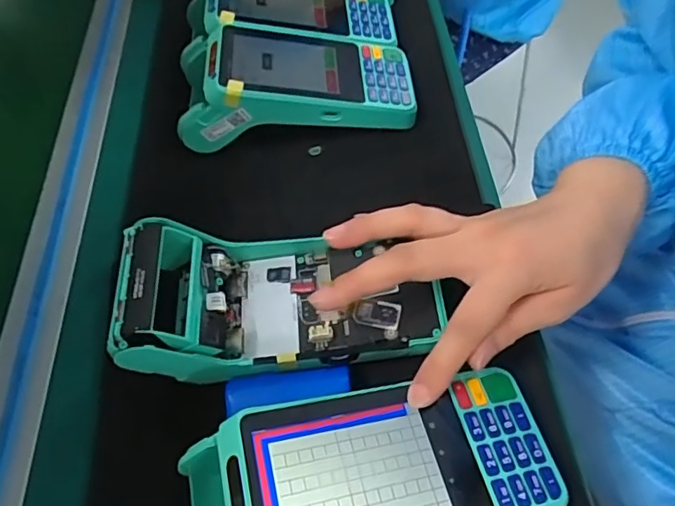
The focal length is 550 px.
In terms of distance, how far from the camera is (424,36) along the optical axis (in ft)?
1.47

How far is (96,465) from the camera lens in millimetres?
310

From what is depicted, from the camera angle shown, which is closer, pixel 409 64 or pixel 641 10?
pixel 641 10

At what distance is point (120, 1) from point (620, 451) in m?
0.59

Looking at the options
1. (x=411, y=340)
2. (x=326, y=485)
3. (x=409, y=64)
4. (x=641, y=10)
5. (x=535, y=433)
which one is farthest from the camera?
(x=409, y=64)

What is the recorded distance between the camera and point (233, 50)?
38.9 centimetres

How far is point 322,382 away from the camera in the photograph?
29.2 cm

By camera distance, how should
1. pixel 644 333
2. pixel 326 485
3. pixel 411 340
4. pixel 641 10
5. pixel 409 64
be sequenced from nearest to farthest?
pixel 326 485 < pixel 411 340 < pixel 641 10 < pixel 644 333 < pixel 409 64

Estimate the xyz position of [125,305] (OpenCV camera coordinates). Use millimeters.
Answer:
(-102, 25, 269)

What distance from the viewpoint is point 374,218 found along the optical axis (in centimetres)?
27.7

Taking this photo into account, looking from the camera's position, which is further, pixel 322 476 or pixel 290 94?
pixel 290 94

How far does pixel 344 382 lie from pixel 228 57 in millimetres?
238

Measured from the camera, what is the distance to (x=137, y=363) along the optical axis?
0.28 metres

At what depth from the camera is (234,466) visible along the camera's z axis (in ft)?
0.77

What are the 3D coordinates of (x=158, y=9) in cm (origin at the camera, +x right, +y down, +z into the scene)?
(-18.2, -24.7, 56.6)

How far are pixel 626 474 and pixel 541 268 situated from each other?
0.789 feet

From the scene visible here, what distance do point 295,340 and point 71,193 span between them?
0.769 feet

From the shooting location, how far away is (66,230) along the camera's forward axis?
41.0 cm

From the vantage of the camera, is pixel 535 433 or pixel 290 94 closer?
pixel 535 433

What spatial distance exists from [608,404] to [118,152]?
43.1 cm

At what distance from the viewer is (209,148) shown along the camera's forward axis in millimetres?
409

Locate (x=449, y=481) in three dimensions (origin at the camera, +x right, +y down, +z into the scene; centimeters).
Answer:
(5.0, 10.1, 24.3)

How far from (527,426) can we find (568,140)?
0.575ft
